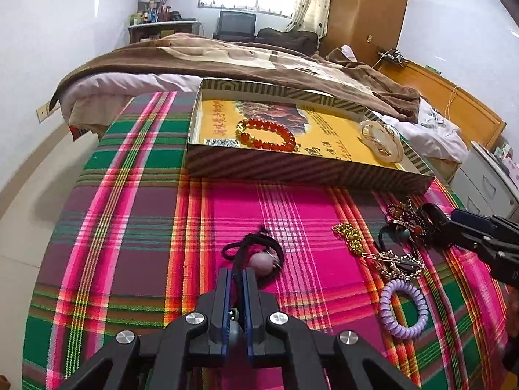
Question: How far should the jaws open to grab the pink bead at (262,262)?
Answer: 0.6 in

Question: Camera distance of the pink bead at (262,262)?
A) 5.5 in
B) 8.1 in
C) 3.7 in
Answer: A)

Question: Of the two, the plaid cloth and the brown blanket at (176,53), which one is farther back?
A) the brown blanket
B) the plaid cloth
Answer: A)

